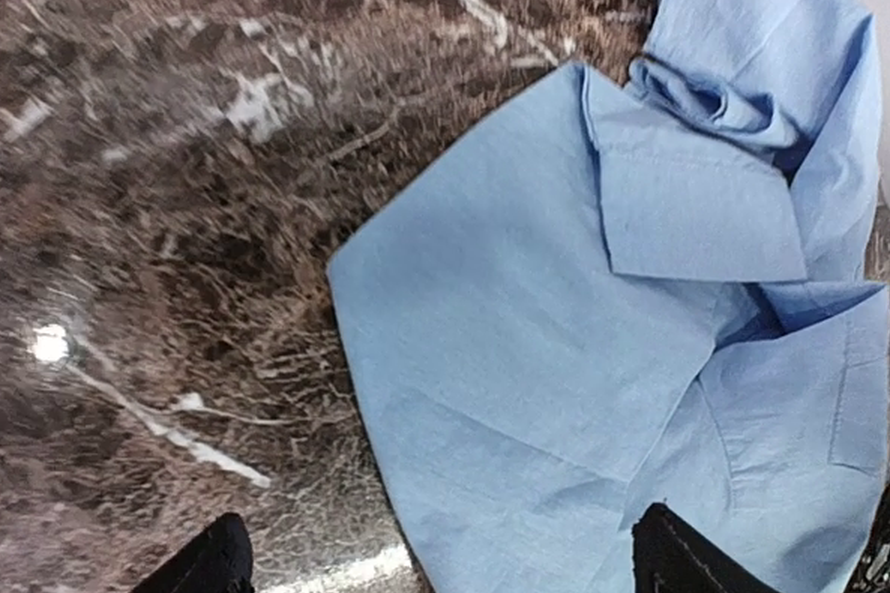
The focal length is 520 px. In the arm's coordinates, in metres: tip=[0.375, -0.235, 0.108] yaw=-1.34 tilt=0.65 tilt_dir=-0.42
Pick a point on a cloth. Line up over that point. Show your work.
Cloth: at (611, 313)
Going straight down, the gripper lands at: (332, 437)
Error right in the picture ≈ 0.112 m
Error up in the picture ≈ 0.044 m
Picture right, in the arm's axes = (cos(yaw), sin(yaw)) = (cos(-1.34), sin(-1.34)) = (0.229, -0.973)
Picture up, in the arm's axes = (-sin(yaw), cos(yaw)) = (0.973, 0.229)
Move = error right · picture right + error up · picture up = 0.112 · (0.229, -0.973) + 0.044 · (0.973, 0.229) = (0.068, -0.099) m
Goal = tip + move = (0.375, -0.235) + (0.068, -0.099) = (0.443, -0.334) m
Distance to move = √(0.068² + (-0.099)²) = 0.120 m
Already lined up (within 0.02 m)? 0.120 ≥ 0.02, so no
